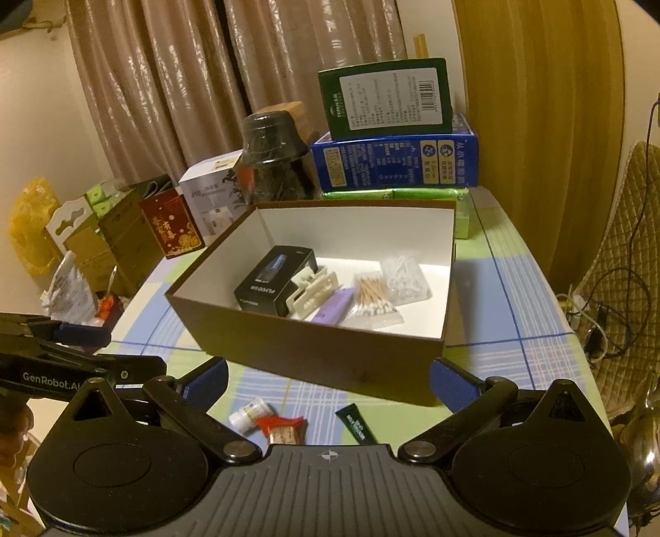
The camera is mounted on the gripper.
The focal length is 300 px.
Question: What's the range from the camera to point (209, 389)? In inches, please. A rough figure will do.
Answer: Maybe 4 inches.

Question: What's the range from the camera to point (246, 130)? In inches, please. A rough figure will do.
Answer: Maybe 19 inches.

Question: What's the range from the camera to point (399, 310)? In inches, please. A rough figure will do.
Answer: Maybe 17 inches.

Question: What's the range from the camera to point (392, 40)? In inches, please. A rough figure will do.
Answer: Maybe 41 inches.

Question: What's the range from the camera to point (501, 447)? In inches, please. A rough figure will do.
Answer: Maybe 2 inches.

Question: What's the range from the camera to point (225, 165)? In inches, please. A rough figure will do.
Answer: Maybe 22 inches.

